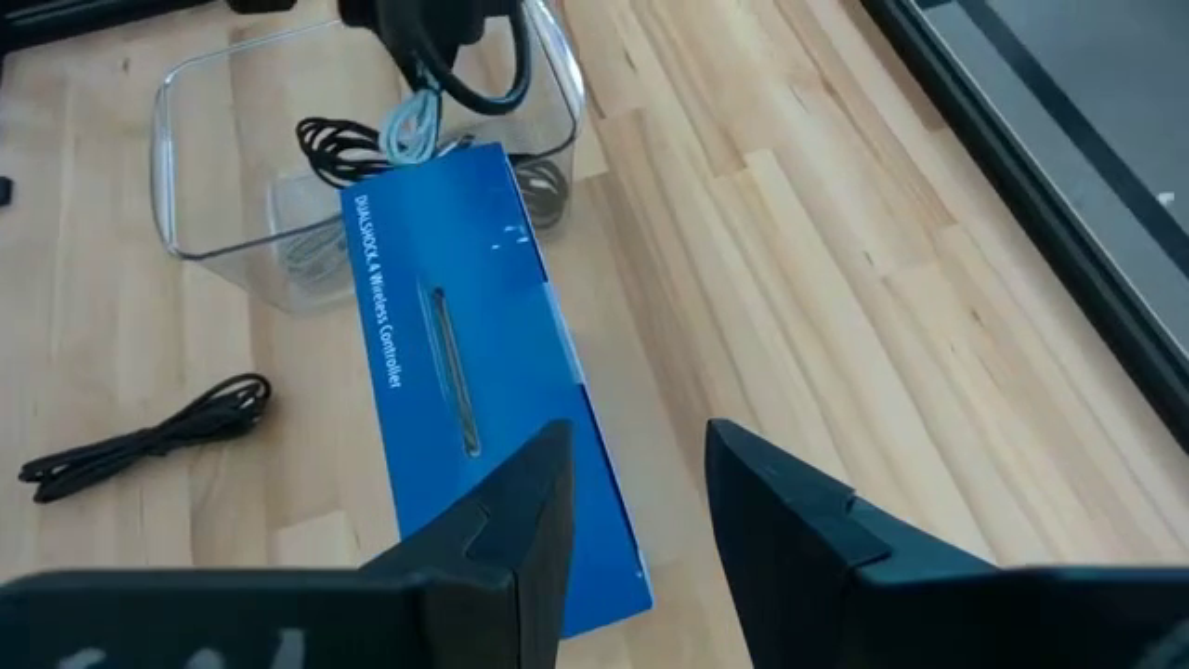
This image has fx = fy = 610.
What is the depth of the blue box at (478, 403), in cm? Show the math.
True span ≈ 6.4 cm
Edges: (382, 435), (580, 371)
Span in pixels = √((580 − 382)² + (435 − 371)²) = 208 px
Distance from the camera = focal length × true span ÷ span in pixels = 610 × 6.4 ÷ 208 = 18.8 cm
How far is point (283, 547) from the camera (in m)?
0.35
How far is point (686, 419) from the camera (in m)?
0.37
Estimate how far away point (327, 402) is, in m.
0.38
